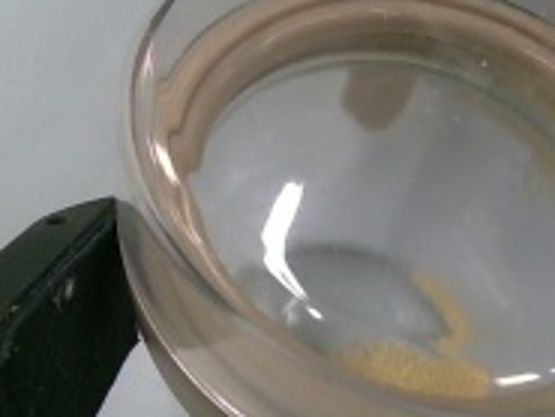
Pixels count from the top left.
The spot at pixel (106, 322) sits 3.4 in from the camera.
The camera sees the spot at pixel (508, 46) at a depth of 3.6 in.
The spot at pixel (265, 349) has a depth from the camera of 2.6 in.
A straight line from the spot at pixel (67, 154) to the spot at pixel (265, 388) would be 5.7 in long.
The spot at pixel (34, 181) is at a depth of 7.5 in.
